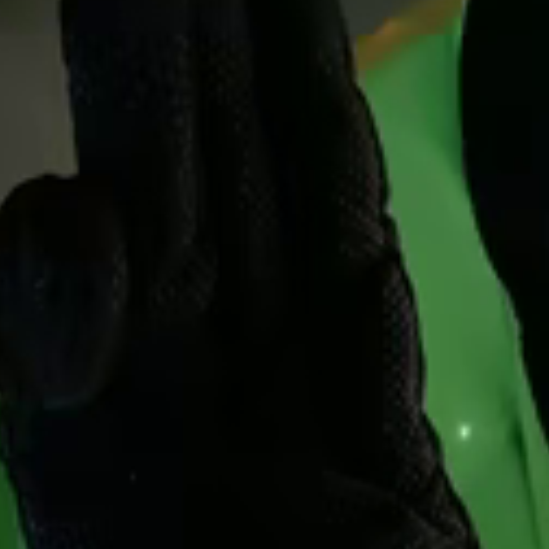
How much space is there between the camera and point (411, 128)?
53.49 inches

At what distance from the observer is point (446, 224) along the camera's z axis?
53.15 inches

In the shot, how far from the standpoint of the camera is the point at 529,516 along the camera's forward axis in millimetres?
1315

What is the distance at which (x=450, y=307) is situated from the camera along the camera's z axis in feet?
4.417

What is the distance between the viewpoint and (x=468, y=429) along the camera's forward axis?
1.340m

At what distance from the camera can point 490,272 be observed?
1335mm

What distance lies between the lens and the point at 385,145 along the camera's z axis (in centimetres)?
136.4

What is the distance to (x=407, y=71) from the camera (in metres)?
1.358
